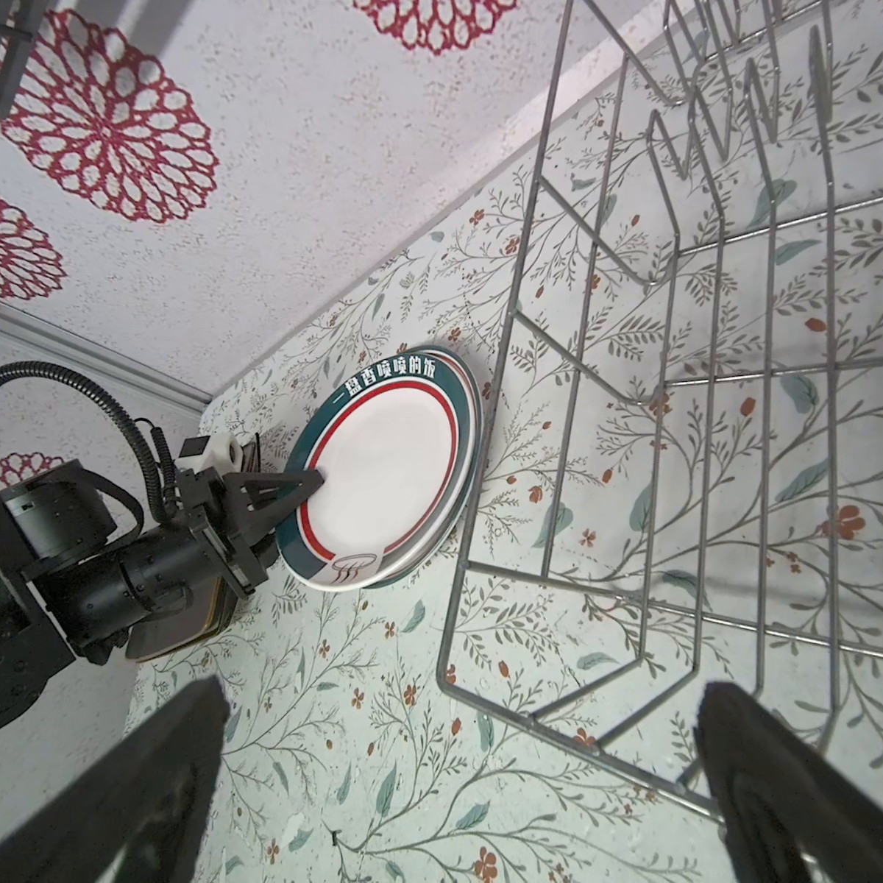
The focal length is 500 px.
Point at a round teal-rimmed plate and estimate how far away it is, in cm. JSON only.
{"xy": [389, 439], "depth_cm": 43.6}
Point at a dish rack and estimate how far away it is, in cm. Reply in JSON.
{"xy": [713, 90], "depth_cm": 35.7}
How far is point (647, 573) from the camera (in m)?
0.246
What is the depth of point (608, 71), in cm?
46.4
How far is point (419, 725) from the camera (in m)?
0.337
